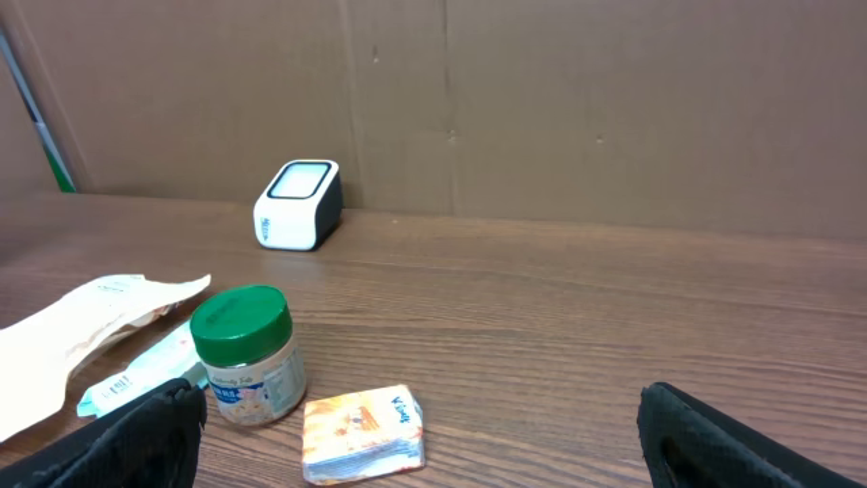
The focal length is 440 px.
Question: If someone accidentally deleted half the image and the pale green packet at (170, 361) vanished, which half went, right or left?
Answer: left

Question: The jar never gets reached by a sideways scan starting at the image centre if the scan goes which way, right or left?
Answer: right

Question: If the camera rolled a full turn around its lens axis, which side of the image would the pale green packet at (170, 361) be on, left or right?
Answer: left

Question: Suppose two copies of the jar slid sideways at the same speed in opposite directions. Which way, right or left, is the one that exits the photo first going?
Answer: left

